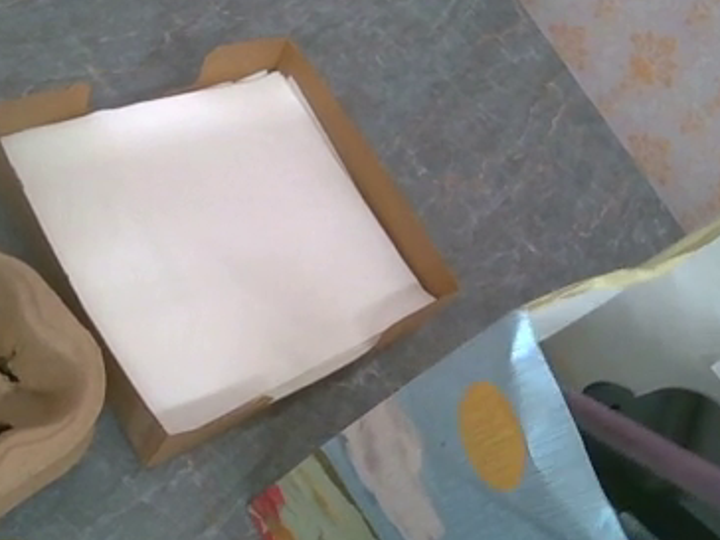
Q: Is point [88, 210] nearer the camera than point [34, 319] is? Return JSON.
A: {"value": false}
Q: Could you estimate how far point [145, 218] is from the camera? Use mm. Return JSON.
A: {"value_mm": 440}
Q: Depth of point [50, 260] from the viewer? Use mm. Return JSON.
A: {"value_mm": 400}
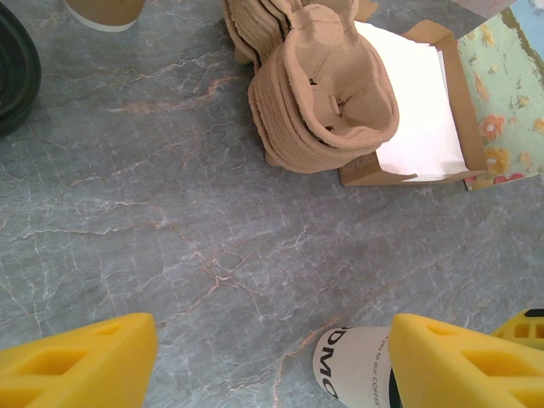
Q: Is point [514, 359] nearer the camera than point [516, 38] is? Return JSON.
A: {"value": true}
Q: Could you estimate how far point [365, 211] is from the camera? Use mm. Return JSON.
A: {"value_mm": 389}
Q: Depth of point [399, 151] from the viewer? Use mm. Return JSON.
A: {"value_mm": 388}
